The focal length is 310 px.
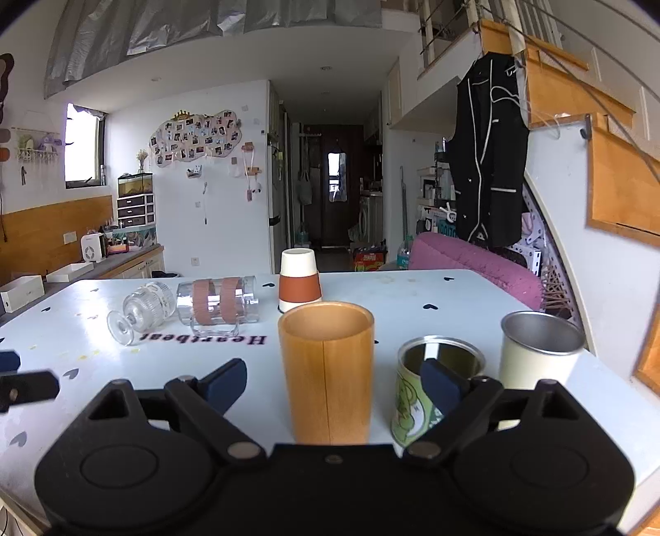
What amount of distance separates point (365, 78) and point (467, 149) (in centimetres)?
185.8

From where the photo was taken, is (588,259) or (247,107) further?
(247,107)

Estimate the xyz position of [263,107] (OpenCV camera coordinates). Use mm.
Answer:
(-622, -1522, 2250)

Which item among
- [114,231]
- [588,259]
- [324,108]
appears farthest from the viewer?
[324,108]

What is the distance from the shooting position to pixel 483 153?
85.2 centimetres

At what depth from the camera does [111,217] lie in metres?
2.359

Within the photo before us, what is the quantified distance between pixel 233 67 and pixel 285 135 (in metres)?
1.478

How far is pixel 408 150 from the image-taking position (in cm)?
232.7

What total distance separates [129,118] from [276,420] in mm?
3197

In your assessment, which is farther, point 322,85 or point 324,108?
point 324,108

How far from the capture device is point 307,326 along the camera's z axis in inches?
9.51

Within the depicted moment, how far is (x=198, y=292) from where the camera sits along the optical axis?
44.3 cm

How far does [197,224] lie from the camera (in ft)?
8.242

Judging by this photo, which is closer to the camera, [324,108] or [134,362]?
[134,362]

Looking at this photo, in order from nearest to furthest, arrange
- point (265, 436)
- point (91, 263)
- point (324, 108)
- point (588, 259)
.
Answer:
point (265, 436) < point (588, 259) < point (91, 263) < point (324, 108)

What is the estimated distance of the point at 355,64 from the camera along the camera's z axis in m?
1.904

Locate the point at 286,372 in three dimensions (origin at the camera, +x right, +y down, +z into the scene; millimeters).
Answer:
(-37, 63, 218)

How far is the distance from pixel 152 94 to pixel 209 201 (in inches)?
47.06

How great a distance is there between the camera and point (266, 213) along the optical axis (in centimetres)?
253.0

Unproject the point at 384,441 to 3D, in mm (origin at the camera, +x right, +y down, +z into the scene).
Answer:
(43, 138, 248)

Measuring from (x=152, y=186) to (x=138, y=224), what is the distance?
37.8 cm

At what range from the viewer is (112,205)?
7.767 ft

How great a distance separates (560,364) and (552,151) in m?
0.658
